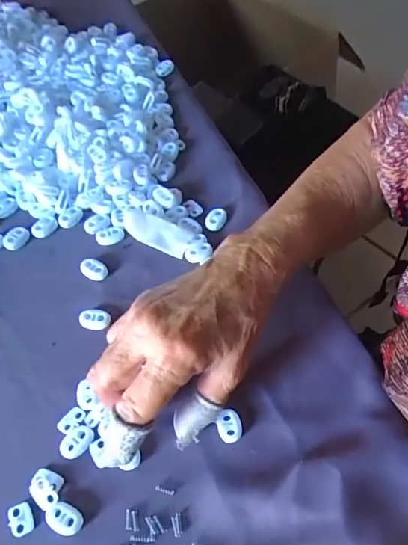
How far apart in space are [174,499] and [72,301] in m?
0.170

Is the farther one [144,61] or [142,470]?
[144,61]

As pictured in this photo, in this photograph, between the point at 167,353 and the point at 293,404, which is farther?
the point at 293,404

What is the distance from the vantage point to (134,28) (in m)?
0.691

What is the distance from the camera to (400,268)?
0.772m

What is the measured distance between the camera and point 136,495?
248 mm

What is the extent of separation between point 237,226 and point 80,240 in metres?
0.132

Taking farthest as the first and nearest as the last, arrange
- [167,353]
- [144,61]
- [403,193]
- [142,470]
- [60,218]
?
[144,61], [60,218], [403,193], [142,470], [167,353]

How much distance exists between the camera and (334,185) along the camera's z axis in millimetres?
307

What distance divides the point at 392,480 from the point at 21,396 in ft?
0.819

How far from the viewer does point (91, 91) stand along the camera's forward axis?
49.2 cm

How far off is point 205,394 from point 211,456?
4.4 centimetres

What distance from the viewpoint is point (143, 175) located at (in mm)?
415

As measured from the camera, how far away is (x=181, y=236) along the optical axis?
37.2cm

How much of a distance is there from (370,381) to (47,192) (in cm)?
30.8

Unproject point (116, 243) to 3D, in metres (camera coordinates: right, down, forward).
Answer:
(-0.069, -0.017, 0.381)

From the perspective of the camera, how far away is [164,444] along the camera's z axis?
0.864 ft

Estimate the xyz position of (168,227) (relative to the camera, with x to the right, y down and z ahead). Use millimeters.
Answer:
(-26, -30, 378)

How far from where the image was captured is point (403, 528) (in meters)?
0.213

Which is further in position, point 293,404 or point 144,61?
point 144,61

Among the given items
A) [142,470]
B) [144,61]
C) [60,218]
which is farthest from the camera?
[144,61]

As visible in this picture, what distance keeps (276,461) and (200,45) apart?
1214 mm

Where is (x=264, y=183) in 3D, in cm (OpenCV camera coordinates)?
(10.2, -12.6, 71.7)
